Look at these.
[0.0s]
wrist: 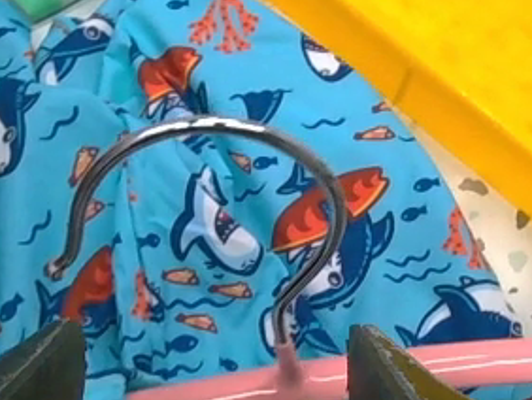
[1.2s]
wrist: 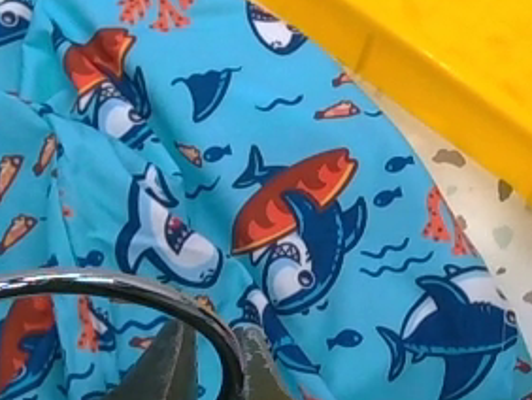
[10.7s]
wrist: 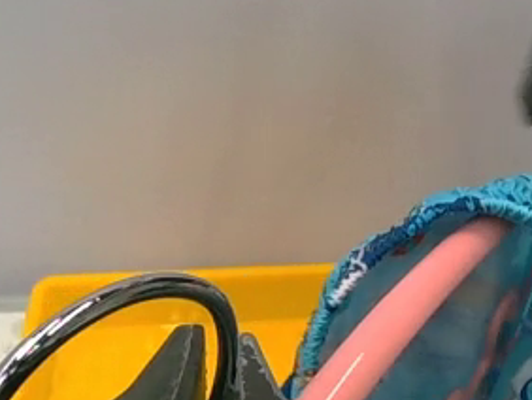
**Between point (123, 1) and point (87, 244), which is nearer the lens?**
point (123, 1)

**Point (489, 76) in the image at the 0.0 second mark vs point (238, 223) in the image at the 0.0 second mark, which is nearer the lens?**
point (238, 223) in the image at the 0.0 second mark

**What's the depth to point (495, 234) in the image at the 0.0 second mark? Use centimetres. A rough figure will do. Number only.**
46

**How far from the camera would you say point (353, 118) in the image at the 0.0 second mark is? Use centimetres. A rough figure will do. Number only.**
44

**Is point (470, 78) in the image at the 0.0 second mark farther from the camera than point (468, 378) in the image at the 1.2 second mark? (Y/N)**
Y

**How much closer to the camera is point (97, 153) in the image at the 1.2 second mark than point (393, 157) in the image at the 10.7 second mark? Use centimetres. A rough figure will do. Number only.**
35

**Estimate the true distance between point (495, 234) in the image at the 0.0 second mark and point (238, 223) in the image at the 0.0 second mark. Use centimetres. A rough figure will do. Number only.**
17

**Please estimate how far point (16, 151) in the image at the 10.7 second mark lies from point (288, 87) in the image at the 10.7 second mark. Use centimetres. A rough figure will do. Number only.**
25

